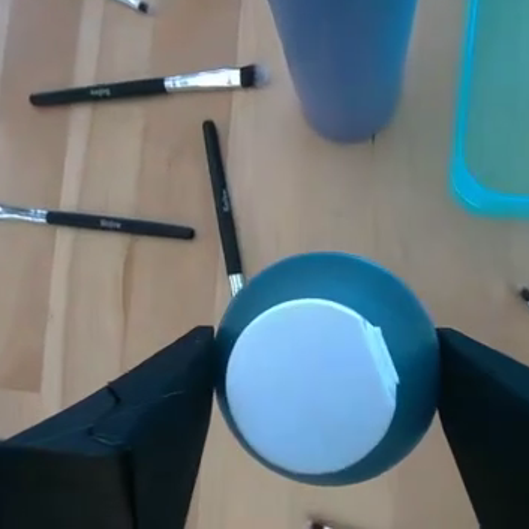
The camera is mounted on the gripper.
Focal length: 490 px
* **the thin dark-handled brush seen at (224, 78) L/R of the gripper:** left
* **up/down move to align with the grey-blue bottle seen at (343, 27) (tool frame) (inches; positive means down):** -3
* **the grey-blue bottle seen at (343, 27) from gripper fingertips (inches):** 4
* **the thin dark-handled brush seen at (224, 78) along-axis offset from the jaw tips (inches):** 7
